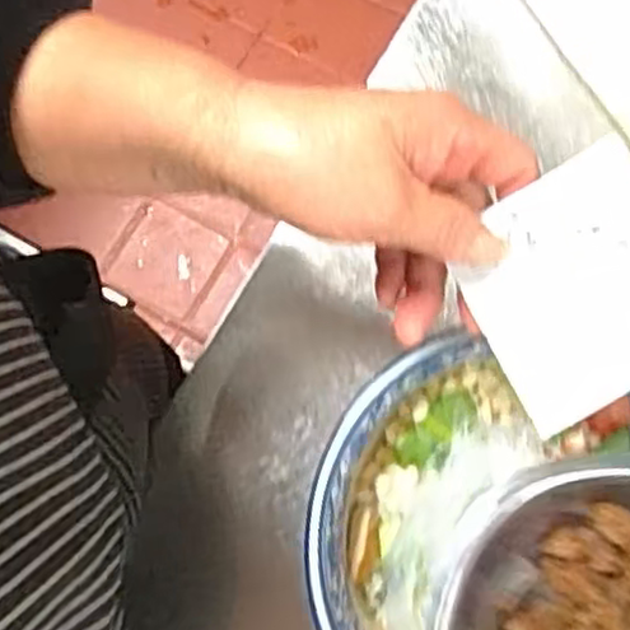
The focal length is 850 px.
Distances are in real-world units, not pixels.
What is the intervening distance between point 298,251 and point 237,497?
0.420 ft

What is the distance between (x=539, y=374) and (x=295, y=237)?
0.666 ft

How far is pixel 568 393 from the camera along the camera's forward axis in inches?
11.88

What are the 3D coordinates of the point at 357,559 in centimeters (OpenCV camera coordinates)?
(2.0, 10.1, 38.1)

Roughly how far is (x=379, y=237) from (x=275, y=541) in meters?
0.215

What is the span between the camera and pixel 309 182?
0.275 metres

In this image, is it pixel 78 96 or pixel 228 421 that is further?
pixel 228 421

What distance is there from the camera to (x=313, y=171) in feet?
0.895

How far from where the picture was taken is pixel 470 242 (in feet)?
0.957

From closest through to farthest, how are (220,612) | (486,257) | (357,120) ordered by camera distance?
(357,120)
(486,257)
(220,612)

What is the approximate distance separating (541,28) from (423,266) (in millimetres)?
233

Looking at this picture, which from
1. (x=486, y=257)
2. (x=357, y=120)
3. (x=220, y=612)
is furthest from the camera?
(x=220, y=612)

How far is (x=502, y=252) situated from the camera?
0.301 m

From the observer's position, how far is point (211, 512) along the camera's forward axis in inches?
17.65

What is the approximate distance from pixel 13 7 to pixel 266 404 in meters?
0.235

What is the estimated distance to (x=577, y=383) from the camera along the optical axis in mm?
301

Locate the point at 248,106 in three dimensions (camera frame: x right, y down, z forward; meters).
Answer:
(-0.022, -0.070, 0.281)

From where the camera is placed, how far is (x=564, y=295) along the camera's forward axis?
0.301 m

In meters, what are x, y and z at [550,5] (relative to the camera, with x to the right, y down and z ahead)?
(0.138, -0.181, 0.468)

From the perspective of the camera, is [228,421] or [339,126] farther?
[228,421]

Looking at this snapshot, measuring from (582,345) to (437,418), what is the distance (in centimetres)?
10.0

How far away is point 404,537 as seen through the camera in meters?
0.376
